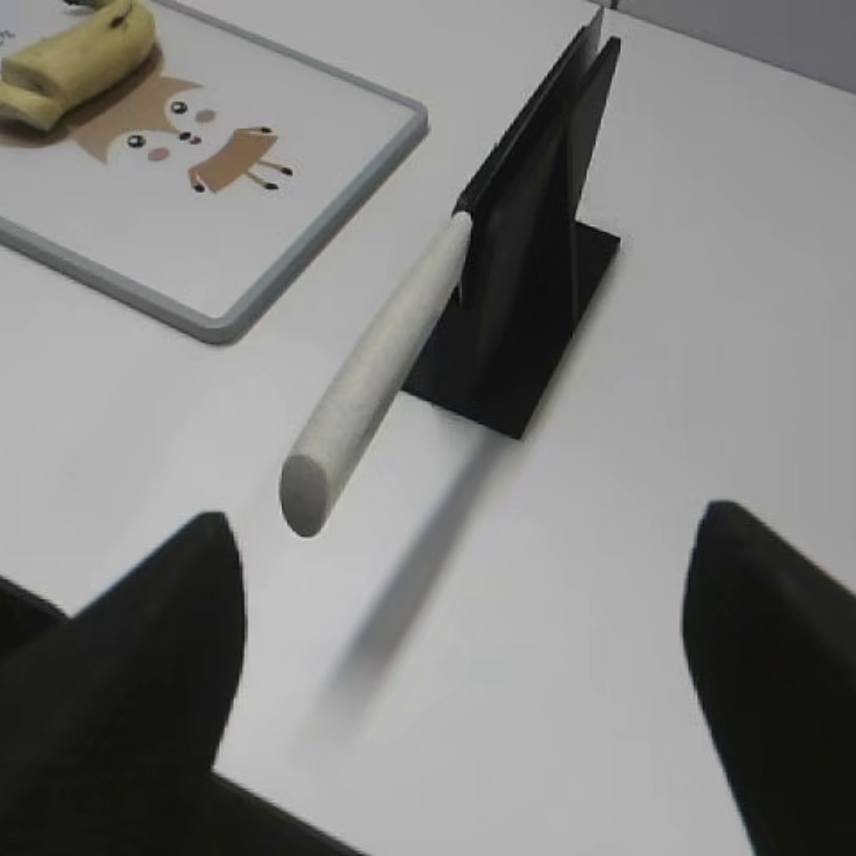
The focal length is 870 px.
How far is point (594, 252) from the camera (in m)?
0.503
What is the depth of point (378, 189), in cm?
51.6
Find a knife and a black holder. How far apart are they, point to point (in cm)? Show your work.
Knife: at (375, 371), depth ≈ 28.8 cm
Black holder: at (530, 268), depth ≈ 43.2 cm
Difference across the image ≈ 8.1 cm
Depth difference = 43.2 - 28.8 = 14.4 cm
Distance = √(difference across the image² + depth difference²) = √(8.1² + 14.4²) = 16.5 cm
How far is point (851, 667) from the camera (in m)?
0.079
